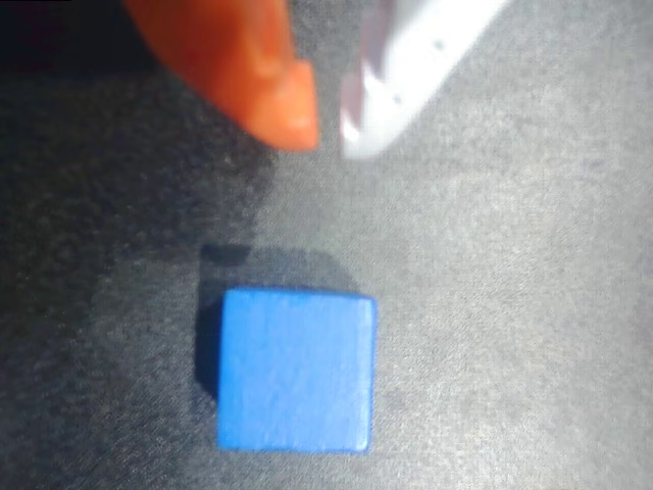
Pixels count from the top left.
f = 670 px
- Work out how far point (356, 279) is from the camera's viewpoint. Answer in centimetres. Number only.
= 15.8
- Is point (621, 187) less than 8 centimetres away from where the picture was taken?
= nope
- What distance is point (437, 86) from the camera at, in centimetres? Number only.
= 16.7
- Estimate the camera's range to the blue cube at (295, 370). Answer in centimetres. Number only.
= 12.5
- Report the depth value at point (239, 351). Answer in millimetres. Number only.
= 126
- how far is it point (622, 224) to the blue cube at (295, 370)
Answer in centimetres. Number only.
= 9.3
